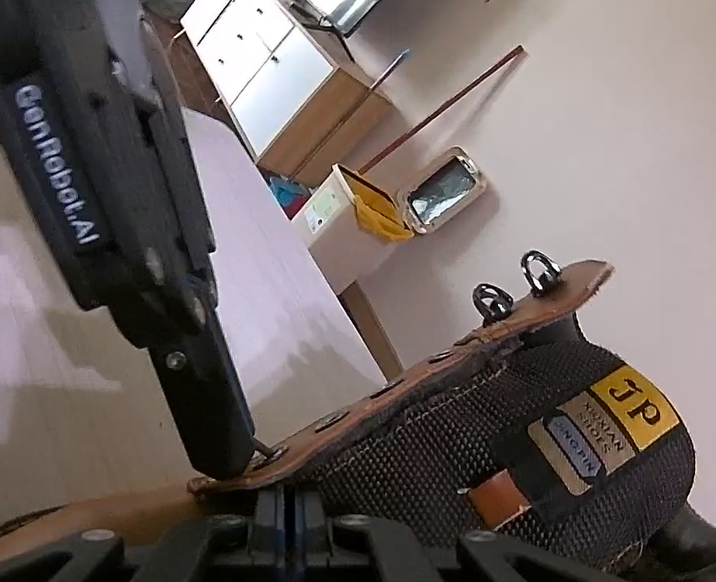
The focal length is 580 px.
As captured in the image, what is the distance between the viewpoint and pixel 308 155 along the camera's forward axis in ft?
6.932

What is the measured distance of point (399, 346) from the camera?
1829mm

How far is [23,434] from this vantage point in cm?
21.4

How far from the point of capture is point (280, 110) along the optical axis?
200.1cm

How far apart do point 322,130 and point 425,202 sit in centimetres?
50.3

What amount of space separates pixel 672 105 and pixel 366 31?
1.289 metres

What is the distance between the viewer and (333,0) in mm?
2243

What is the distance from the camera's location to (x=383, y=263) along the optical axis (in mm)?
1933

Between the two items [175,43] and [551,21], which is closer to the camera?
[551,21]

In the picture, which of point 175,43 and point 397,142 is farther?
point 175,43

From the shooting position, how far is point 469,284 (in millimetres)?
1715

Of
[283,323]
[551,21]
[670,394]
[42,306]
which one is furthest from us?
[551,21]

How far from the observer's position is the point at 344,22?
2167mm

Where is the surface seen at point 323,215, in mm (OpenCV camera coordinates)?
(-104, -231, 1751)

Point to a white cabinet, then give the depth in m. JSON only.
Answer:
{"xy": [259, 44], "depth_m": 2.191}

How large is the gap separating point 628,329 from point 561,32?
3.214ft

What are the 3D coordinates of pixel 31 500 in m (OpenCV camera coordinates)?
(-0.132, 0.083, 0.196)

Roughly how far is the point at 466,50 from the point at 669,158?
0.836 metres
